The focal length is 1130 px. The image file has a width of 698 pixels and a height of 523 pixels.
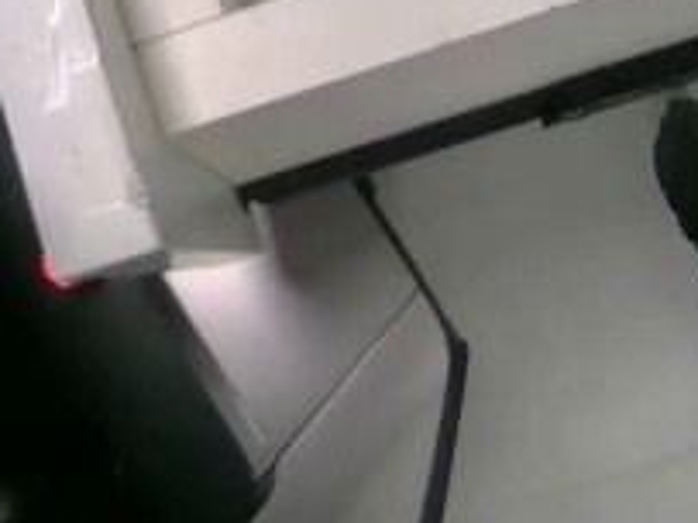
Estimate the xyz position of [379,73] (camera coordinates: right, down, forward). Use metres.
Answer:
(0.005, -0.036, 0.214)

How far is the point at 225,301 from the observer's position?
49.0cm

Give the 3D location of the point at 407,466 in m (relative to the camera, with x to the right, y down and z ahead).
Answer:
(0.022, 0.085, 0.495)

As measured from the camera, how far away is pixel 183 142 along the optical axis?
21.9 cm

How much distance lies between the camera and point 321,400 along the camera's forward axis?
1.626ft

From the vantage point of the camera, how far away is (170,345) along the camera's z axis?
49.3 centimetres

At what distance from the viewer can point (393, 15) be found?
0.208 meters

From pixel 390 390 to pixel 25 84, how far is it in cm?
33.7

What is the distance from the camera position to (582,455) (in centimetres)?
77.8

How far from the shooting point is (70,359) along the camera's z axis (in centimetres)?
50.7

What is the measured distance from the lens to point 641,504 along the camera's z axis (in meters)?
0.775

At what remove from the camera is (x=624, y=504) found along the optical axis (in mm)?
773

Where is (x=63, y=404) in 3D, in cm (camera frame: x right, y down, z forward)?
(-13.3, 6.6, 51.6)
